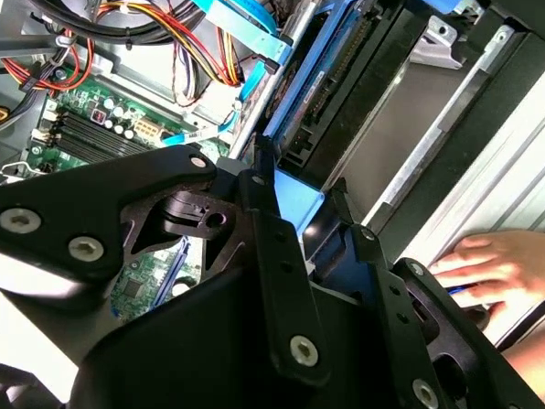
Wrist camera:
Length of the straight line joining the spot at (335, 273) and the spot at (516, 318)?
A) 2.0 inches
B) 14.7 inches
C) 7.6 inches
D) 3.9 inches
B
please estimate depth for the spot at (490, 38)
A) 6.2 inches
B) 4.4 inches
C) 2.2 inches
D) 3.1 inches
A
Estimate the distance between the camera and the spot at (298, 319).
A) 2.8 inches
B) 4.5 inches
A
